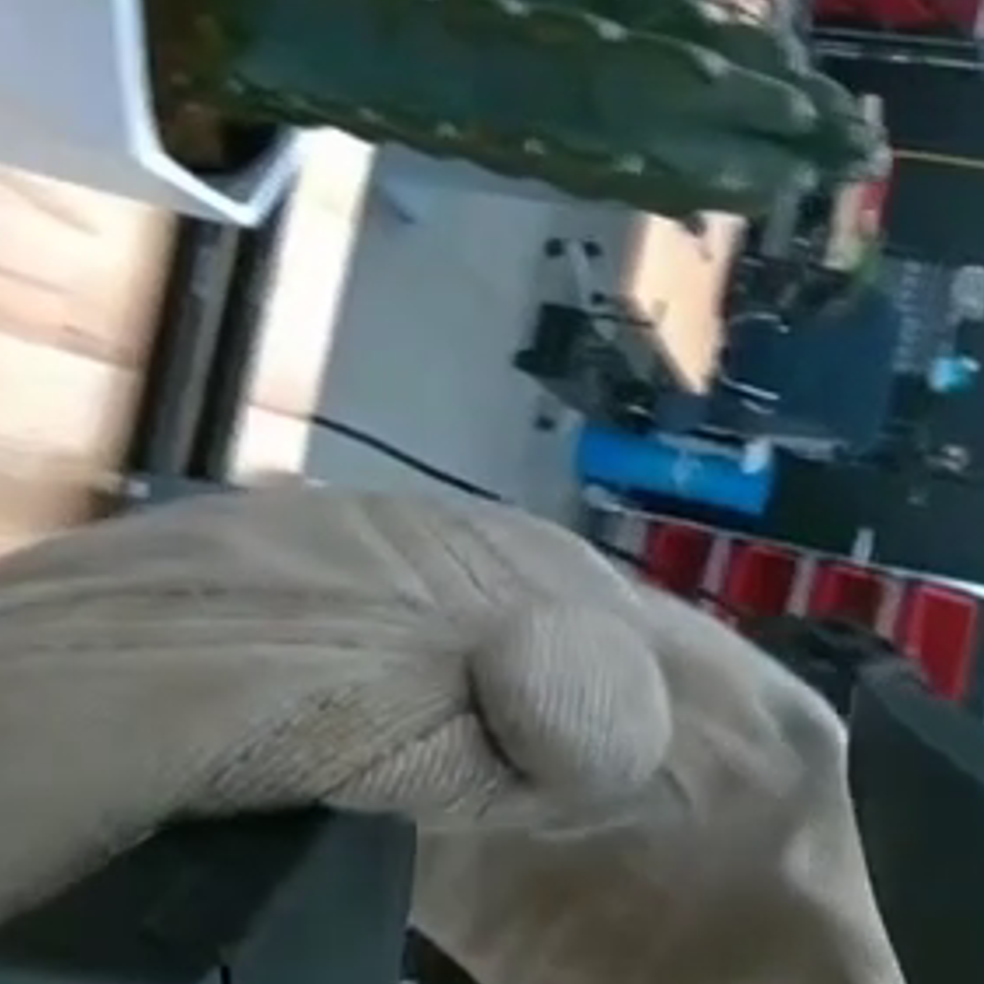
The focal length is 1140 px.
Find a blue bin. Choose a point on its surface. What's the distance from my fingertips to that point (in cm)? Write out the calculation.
Where the fingertips would meet: at (643, 741), depth ~ 11.0 cm
Blue bin: at (635, 463), depth ~ 429.3 cm
Ahead = object depth - fingertip depth = 429.3 - 11.0 = 418.3 cm
Right of the fingertips ~ 35.8 cm
Down from the fingertips ~ -31.7 cm
Total distance = sqrt(ahead**2 + right**2 + down**2) = sqrt(418.3**2 + 35.8**2 + (-31.7)**2) = 421.0 cm
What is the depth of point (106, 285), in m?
0.574
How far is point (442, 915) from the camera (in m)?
0.127
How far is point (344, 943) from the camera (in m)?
0.080
